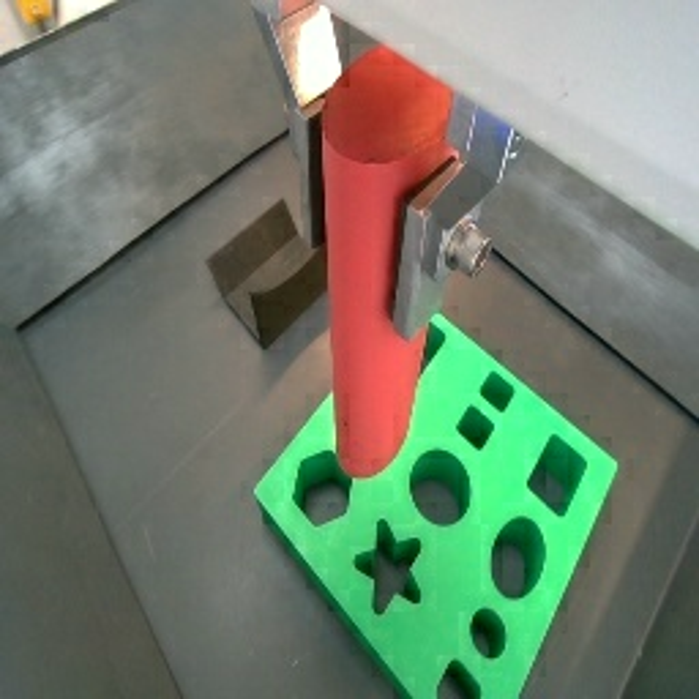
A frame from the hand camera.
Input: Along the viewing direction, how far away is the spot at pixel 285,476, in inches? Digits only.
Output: 14.9
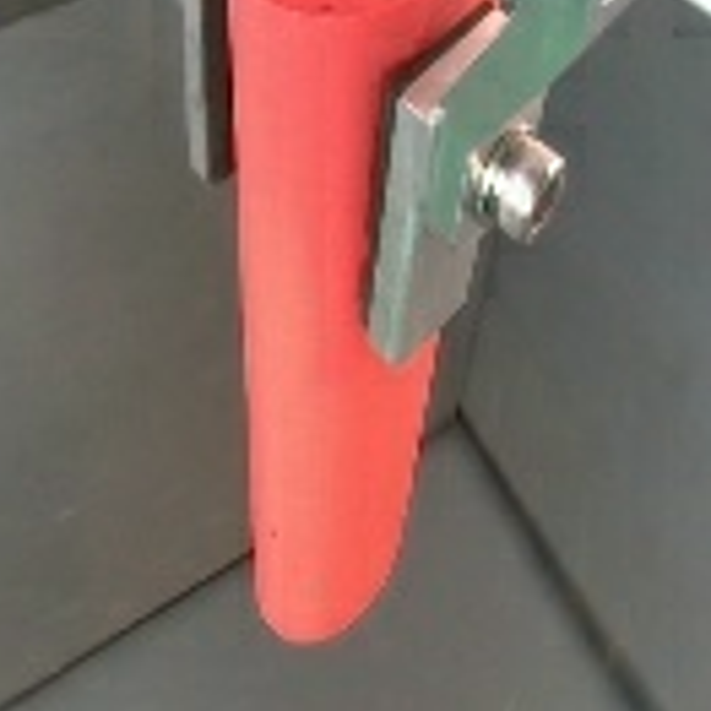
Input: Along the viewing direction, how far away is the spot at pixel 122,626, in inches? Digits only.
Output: 15.3
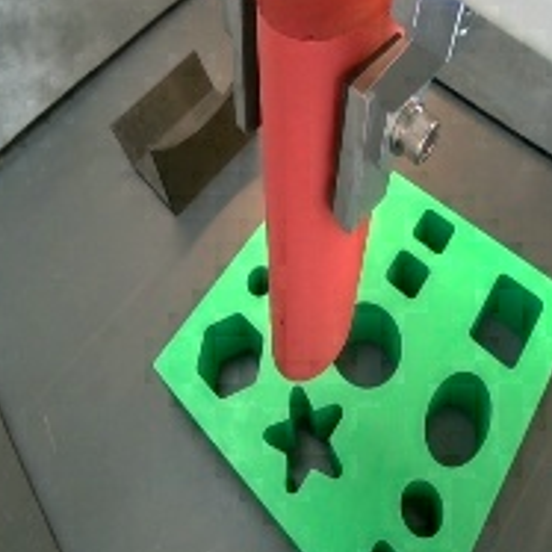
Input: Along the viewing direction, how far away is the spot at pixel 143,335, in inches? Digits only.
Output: 17.0
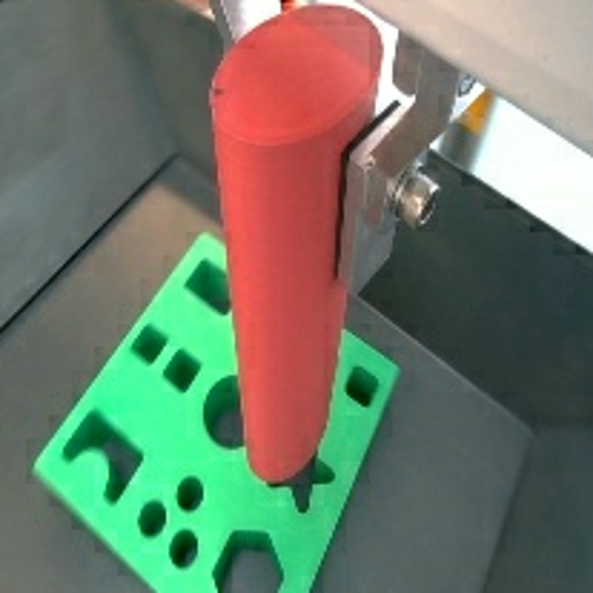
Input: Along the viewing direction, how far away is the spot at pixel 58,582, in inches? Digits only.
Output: 14.6
